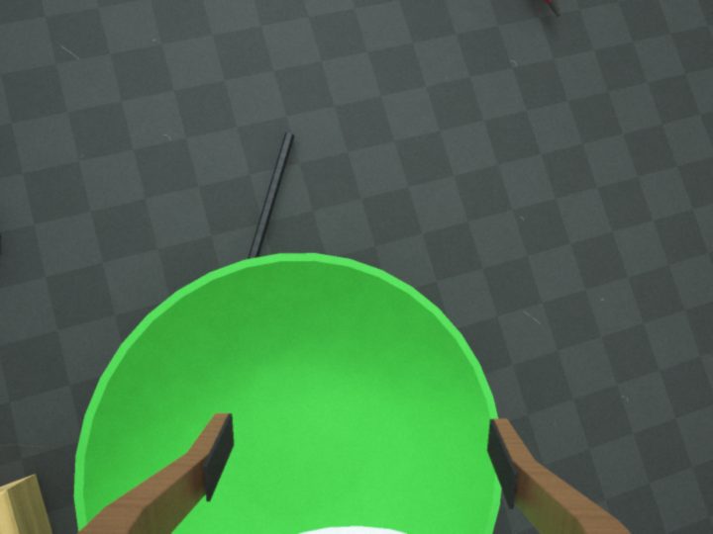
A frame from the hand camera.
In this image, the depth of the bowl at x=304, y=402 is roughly 215 mm.
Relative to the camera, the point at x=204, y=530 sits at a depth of 197 mm.
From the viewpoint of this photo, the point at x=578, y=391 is 235 mm away.
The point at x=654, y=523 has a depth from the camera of 231 mm.
